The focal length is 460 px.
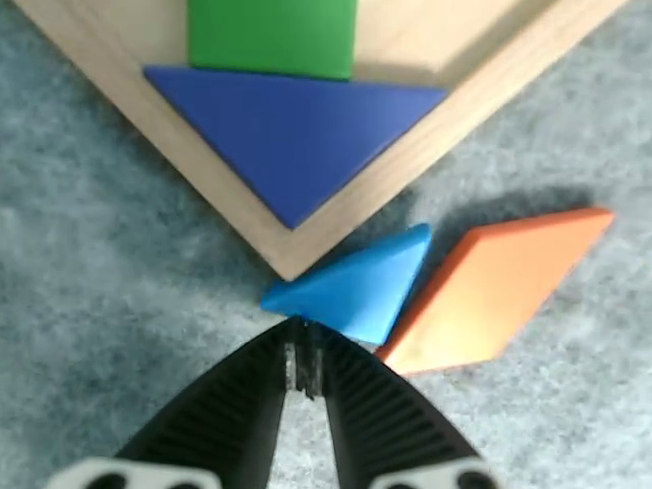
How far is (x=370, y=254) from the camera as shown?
114 mm

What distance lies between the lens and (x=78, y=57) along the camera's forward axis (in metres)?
0.099

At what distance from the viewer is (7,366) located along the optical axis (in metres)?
0.125

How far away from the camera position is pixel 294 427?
0.136m

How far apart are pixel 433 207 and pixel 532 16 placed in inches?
1.90

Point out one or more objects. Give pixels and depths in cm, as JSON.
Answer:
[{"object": "wooden tray", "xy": [183, 142], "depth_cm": 10.5}, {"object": "light blue triangle", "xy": [358, 289], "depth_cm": 11.6}]

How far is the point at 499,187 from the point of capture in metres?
0.119

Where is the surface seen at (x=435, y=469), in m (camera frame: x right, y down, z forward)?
(0.016, 0.037, 0.076)

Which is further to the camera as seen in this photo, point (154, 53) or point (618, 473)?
point (618, 473)

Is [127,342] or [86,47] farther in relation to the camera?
[127,342]

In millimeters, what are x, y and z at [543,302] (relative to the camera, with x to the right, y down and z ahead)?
(57, 16, 128)

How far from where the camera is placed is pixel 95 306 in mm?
122

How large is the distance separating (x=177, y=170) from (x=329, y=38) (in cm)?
4.8

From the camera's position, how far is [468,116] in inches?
4.16

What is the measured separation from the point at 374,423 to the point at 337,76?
7.3cm

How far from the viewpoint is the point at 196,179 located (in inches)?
4.23

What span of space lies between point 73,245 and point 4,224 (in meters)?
0.017
